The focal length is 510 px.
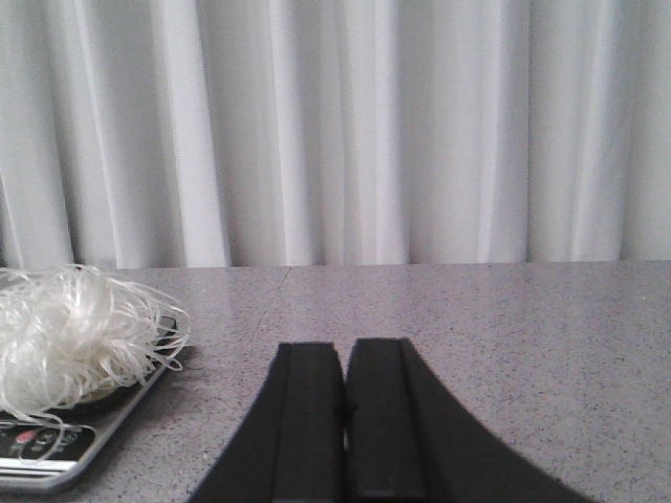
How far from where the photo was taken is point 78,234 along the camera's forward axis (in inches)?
31.11

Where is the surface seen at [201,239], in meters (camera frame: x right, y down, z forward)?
(-0.191, 0.000, 0.756)

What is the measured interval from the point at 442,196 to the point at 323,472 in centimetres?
67.5

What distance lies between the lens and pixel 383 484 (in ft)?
0.23

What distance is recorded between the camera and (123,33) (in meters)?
0.70

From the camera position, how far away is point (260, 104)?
71.4 cm

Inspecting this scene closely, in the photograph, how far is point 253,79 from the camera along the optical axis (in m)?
0.70

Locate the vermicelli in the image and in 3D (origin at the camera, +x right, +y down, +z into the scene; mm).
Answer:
(68,340), at (-174, 67, 344)

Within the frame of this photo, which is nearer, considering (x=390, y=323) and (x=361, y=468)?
(x=361, y=468)

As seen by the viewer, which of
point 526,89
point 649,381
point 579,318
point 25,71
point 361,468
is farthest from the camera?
point 25,71

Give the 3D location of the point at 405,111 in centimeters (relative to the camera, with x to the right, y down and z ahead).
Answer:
(9.6, -16.9, 68.3)

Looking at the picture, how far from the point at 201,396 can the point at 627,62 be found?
62.9 cm

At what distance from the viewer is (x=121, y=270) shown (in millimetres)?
752

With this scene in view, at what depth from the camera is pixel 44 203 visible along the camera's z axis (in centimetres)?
76.0

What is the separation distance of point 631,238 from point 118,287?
658 millimetres

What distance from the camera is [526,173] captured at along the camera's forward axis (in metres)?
0.70

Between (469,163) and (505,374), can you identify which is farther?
(469,163)

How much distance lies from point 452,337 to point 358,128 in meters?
0.33
